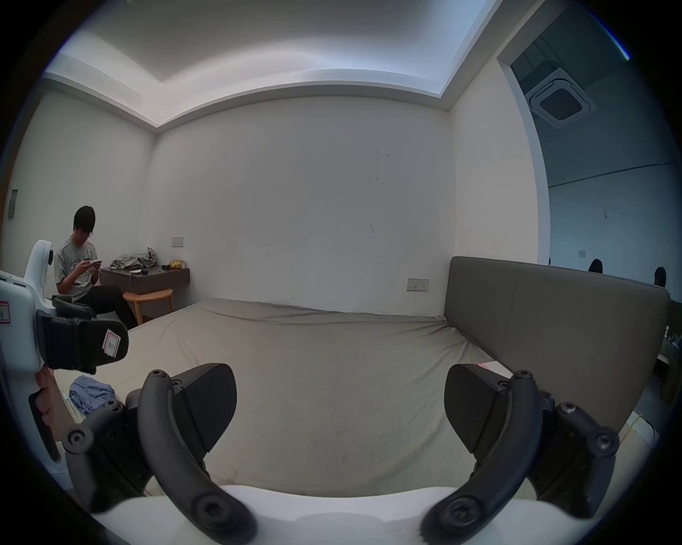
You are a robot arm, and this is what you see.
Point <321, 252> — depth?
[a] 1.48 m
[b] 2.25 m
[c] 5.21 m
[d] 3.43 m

a

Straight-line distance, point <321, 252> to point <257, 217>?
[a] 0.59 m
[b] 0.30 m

a

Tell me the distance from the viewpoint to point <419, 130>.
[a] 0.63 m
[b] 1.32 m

b

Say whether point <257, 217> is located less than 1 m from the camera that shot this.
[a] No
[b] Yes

a

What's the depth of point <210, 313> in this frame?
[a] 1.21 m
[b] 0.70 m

a

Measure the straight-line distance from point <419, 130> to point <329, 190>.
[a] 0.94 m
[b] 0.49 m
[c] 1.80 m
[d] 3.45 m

a

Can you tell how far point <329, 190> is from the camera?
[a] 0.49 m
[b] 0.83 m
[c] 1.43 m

c

